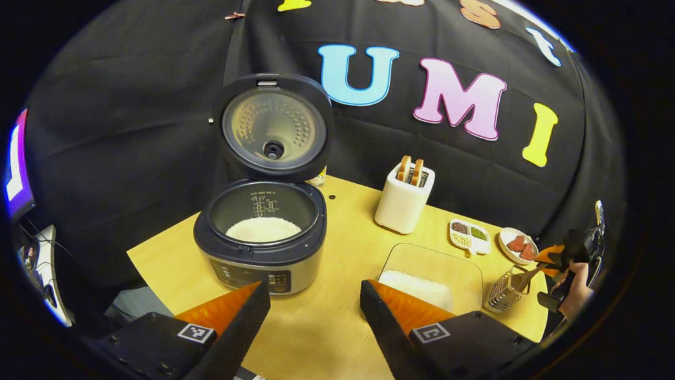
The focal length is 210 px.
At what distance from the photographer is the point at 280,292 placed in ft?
0.958

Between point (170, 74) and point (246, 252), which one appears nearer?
point (246, 252)

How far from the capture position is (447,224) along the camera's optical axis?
617mm

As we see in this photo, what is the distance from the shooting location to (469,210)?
71.7 cm

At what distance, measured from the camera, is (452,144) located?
0.662 m

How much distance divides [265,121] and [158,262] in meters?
0.436

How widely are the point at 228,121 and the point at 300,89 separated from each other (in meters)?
0.161

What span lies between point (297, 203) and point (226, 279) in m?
0.225

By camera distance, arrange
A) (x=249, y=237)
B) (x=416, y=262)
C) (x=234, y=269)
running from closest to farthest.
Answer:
(x=234, y=269) → (x=249, y=237) → (x=416, y=262)

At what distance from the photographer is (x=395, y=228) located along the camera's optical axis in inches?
21.58

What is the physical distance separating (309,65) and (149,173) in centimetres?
86.1

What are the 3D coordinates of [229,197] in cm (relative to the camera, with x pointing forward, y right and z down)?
(37.6, -21.8, 1.7)

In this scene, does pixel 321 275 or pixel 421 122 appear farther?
pixel 421 122

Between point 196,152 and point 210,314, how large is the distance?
0.974 meters

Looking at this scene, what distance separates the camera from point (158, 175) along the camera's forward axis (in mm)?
633

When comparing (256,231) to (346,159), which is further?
(346,159)

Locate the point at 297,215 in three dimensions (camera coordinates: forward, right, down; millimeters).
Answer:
(433, -86, 62)

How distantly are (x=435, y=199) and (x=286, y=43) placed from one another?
1014 mm

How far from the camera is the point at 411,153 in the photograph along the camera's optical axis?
2.412 ft

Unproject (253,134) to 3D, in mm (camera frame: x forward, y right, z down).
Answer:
(369, -164, -125)

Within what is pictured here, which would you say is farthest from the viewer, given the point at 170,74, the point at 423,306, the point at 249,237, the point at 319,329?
the point at 170,74

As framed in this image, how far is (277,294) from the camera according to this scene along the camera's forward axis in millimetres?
297

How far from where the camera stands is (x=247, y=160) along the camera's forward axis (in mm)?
406
